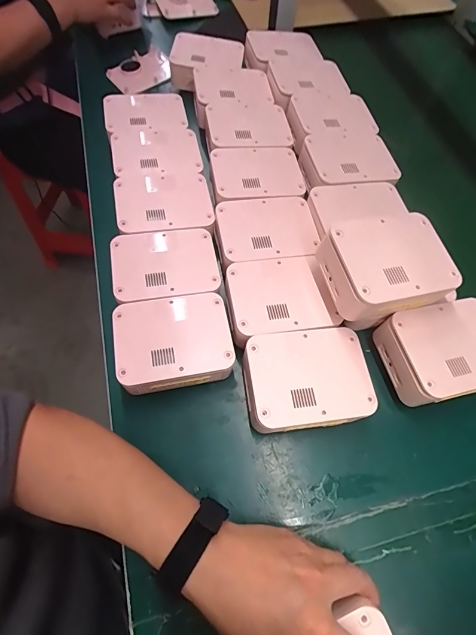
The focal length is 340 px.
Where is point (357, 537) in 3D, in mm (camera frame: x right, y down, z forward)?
(119, 219, 341)

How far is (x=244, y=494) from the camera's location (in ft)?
1.20

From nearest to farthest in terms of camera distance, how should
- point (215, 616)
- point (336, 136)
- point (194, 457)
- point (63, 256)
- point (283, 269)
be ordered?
point (215, 616), point (194, 457), point (283, 269), point (336, 136), point (63, 256)

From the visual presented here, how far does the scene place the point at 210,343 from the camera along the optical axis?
384mm

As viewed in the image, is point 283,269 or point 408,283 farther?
point 283,269

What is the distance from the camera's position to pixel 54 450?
0.970 feet

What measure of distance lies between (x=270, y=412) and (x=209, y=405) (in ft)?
0.29

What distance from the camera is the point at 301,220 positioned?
0.45 m

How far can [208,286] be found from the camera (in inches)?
16.26

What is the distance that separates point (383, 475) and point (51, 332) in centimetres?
143.5

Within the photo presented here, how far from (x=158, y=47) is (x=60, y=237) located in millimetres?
795

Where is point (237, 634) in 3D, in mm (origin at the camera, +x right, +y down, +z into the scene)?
(-1, 223, 241)

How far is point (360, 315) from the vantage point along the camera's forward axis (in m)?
0.35

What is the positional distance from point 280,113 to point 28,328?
4.435 feet

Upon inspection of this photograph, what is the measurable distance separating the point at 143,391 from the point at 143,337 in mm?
61

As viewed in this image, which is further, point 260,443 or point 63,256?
point 63,256

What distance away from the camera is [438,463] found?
14.50 inches

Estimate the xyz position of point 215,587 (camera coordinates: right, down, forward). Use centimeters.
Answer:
(-1.6, 19.4, 24.6)

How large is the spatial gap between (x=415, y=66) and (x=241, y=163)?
565 millimetres

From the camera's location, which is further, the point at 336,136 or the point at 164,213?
the point at 336,136

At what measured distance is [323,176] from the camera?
18.37 inches

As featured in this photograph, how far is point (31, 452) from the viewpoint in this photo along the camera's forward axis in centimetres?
29.1

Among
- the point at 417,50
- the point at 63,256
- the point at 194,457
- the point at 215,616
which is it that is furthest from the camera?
the point at 63,256
